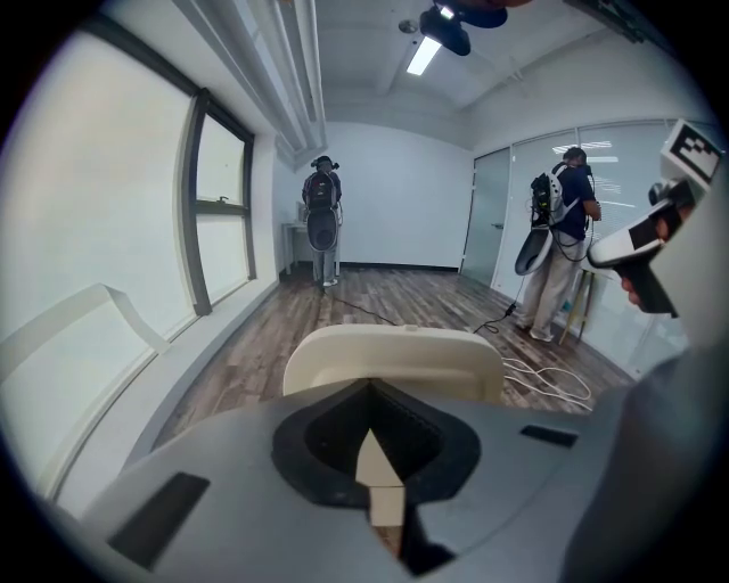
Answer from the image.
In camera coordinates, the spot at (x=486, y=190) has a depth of 2.4 m.
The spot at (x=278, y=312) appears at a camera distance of 1.4 m.
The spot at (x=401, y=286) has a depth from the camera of 2.2 m.
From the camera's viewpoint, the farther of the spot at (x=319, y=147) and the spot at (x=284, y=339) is the spot at (x=319, y=147).
